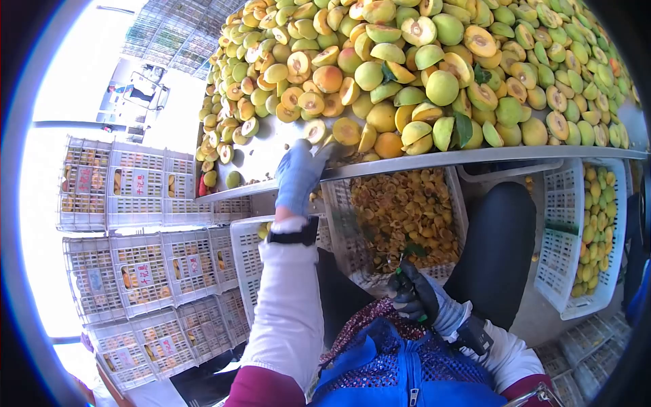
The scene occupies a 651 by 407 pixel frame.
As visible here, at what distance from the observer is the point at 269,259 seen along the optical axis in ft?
0.980

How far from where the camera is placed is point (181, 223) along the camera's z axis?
0.719 metres

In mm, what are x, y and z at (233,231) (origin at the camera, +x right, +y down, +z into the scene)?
(-452, 105, 804)

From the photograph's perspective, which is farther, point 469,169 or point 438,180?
point 438,180

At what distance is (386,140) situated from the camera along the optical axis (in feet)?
1.190

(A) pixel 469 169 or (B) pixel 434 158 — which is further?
(A) pixel 469 169

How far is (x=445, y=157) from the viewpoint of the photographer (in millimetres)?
307

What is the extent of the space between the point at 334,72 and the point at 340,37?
0.119 metres

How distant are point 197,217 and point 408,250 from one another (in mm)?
906

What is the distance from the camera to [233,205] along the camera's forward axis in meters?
1.012

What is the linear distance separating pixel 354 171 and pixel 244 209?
2.989 feet

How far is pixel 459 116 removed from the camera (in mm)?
263

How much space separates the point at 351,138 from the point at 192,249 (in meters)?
0.909

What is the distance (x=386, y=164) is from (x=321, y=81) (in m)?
0.207

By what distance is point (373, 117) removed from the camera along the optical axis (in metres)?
0.375

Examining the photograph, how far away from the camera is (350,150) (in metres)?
0.413

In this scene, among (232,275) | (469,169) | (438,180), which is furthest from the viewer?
(232,275)

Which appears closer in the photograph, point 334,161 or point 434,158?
point 434,158

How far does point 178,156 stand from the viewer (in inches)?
27.66

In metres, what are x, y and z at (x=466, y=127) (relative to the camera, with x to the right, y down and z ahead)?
(0.194, -0.122, 0.261)

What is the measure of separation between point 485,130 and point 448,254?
474 mm

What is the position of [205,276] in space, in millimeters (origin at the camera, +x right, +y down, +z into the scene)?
(-666, 343, 836)

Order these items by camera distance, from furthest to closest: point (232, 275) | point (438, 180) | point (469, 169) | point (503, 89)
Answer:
point (232, 275), point (438, 180), point (469, 169), point (503, 89)
